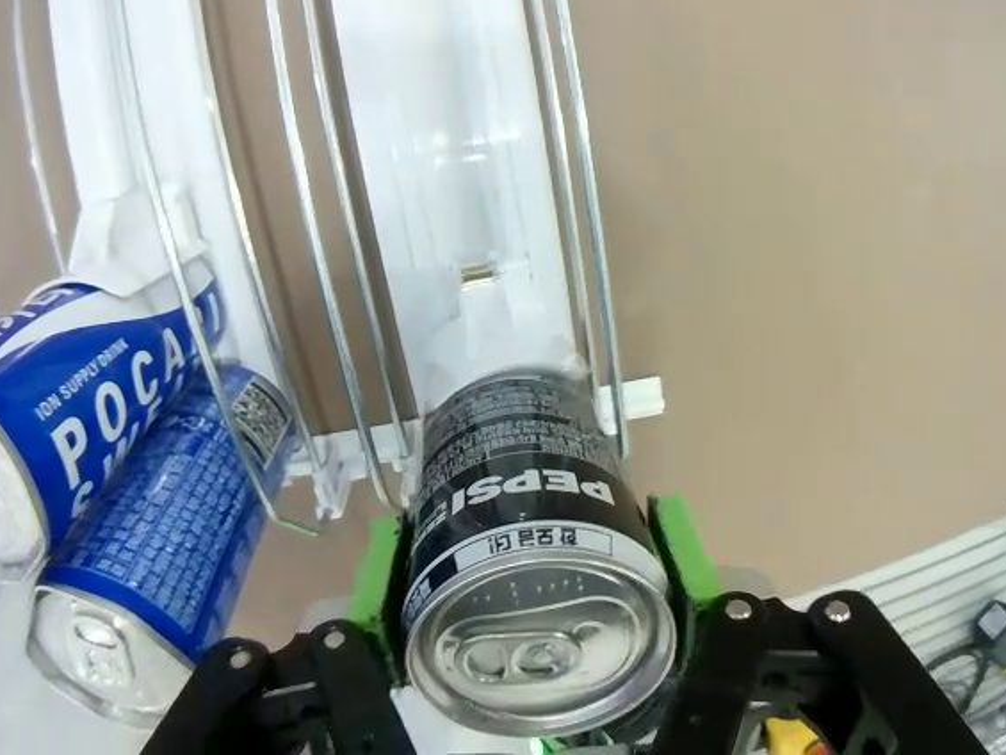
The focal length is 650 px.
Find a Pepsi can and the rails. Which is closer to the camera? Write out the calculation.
Pepsi can: pixel (531, 504), depth ≈ 11.5 cm
Rails: pixel (570, 168), depth ≈ 22.9 cm
Comparison: 11.5 < 22.9
Closer: Pepsi can
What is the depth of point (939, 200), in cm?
24.1
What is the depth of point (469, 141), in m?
0.218
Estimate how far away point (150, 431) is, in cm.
17.5
